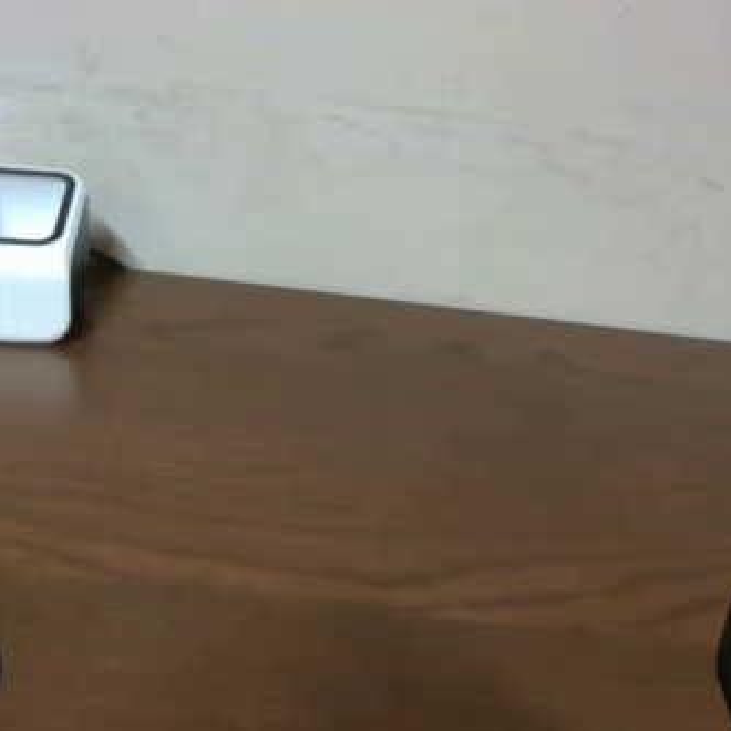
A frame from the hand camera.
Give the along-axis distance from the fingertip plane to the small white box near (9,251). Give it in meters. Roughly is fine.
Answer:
approx. 0.38 m
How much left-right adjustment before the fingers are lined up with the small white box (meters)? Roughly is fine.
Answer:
0.22 m left
